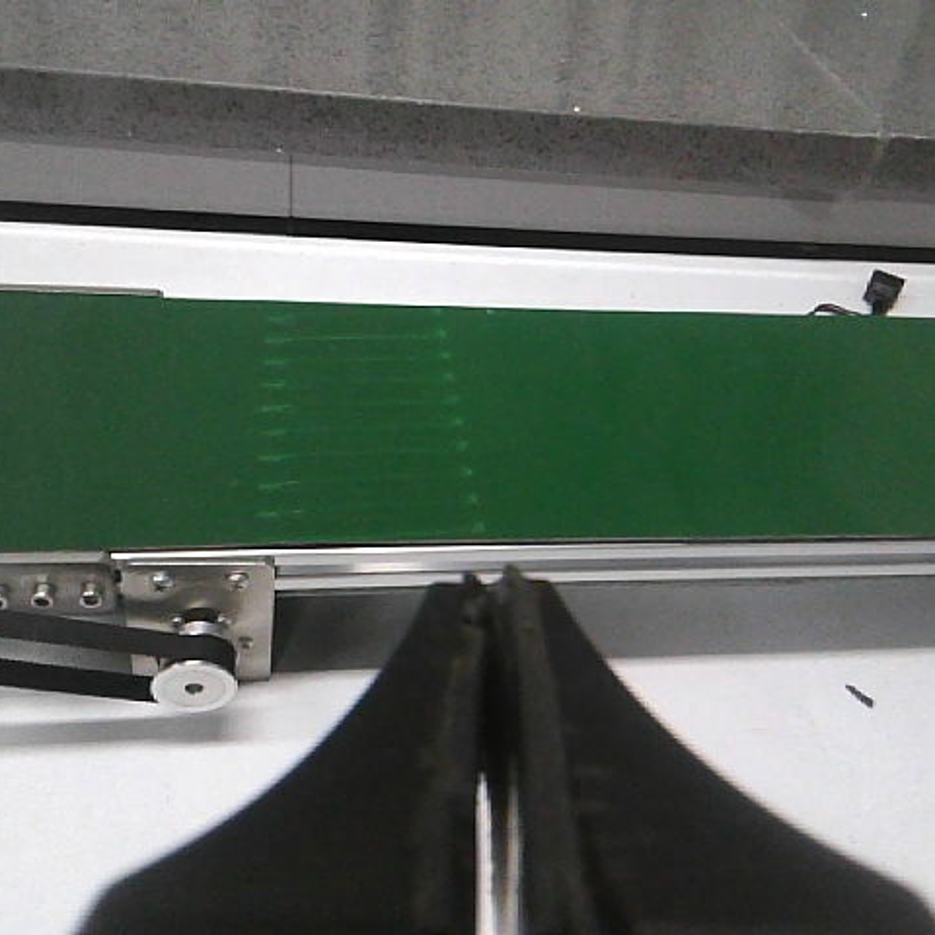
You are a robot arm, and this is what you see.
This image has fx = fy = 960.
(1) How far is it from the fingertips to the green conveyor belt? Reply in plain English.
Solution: From the fingertips, the distance to the green conveyor belt comes to 296 millimeters.
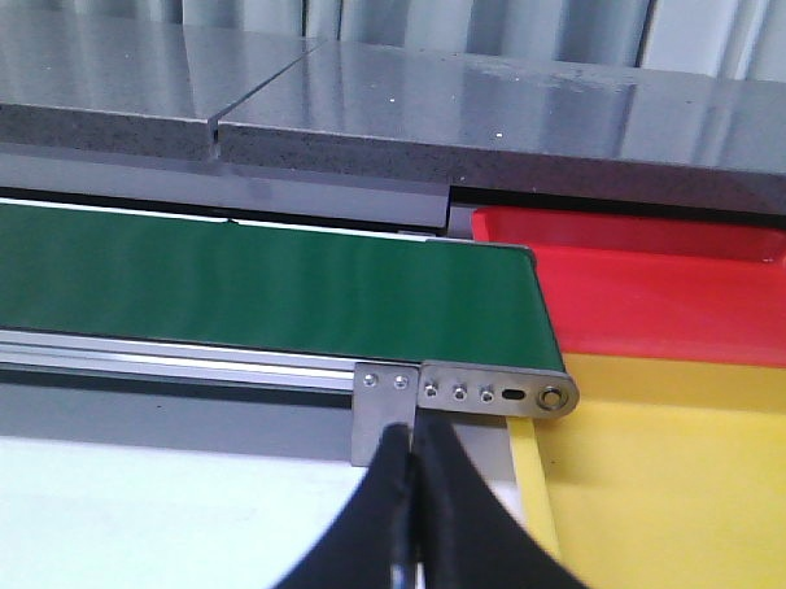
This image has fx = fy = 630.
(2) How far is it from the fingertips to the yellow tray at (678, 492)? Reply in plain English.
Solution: From the fingertips, the distance to the yellow tray comes to 279 millimeters.
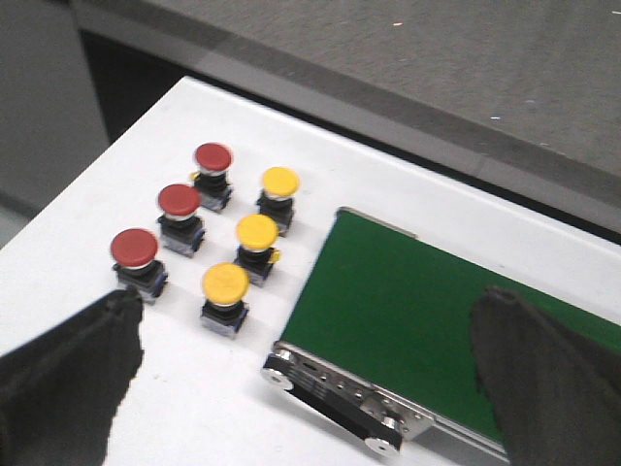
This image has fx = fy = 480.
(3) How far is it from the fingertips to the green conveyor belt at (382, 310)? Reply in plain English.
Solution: From the fingertips, the distance to the green conveyor belt comes to 304 millimeters.
